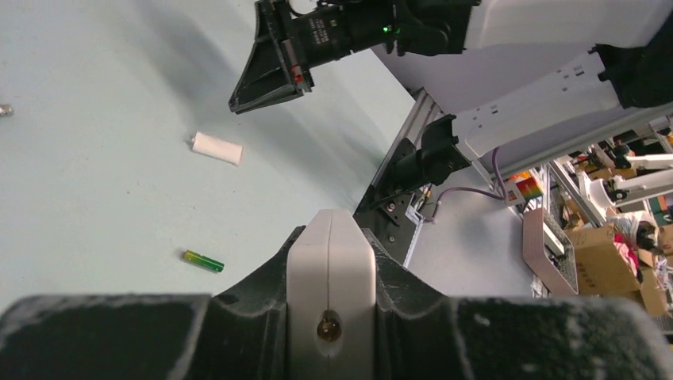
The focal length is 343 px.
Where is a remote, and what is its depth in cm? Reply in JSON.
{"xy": [331, 245], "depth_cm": 7.2}
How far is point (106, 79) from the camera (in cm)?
38.2
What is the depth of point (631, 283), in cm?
259.6
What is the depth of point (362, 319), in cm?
6.8
